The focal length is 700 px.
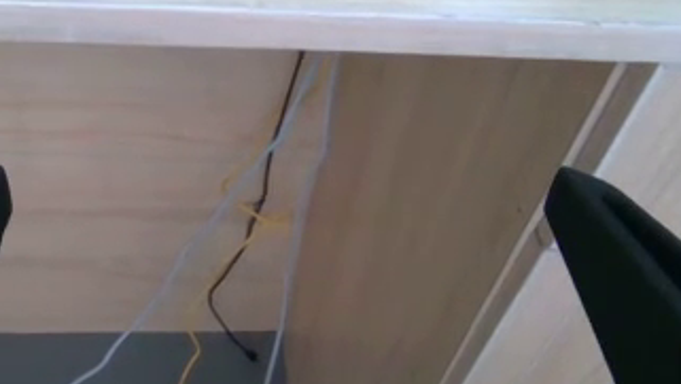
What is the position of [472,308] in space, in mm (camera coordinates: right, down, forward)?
(95, 89, 539)

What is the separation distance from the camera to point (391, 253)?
2.313 ft

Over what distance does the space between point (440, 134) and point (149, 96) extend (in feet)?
1.432

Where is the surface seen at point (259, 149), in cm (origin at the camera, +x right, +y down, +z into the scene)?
(-11.6, -5.7, 96.5)

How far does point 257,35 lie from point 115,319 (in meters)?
1.009

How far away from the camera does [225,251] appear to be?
1.106m

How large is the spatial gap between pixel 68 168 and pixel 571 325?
695 millimetres

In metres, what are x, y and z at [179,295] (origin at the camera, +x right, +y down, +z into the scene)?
(-0.282, 0.182, 1.173)

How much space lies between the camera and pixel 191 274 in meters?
1.140

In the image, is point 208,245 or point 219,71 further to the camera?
point 208,245

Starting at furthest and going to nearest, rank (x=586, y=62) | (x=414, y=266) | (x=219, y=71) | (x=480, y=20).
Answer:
(x=219, y=71), (x=414, y=266), (x=586, y=62), (x=480, y=20)

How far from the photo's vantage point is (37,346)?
1.180 meters

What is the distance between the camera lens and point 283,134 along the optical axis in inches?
37.20

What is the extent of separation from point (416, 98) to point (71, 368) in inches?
33.71

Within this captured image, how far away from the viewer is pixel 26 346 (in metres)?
1.176

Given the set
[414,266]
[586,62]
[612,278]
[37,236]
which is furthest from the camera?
[37,236]

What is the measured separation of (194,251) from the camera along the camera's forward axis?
43.17 inches

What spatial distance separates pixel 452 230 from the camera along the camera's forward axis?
570 mm

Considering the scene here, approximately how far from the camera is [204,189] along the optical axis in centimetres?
100.3

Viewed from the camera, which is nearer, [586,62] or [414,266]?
[586,62]

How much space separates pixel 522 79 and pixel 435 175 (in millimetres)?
148

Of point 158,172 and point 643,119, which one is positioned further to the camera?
point 158,172

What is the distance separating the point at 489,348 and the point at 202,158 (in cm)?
54.9
